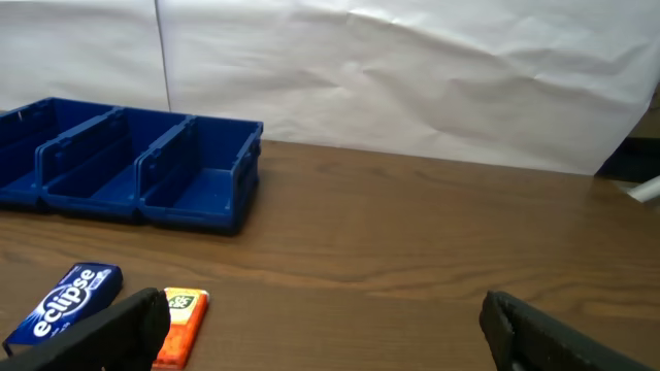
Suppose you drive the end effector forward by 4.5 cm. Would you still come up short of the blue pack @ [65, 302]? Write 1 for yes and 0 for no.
1

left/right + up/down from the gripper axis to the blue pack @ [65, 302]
Left by 7.8 in, then down by 4.7 in

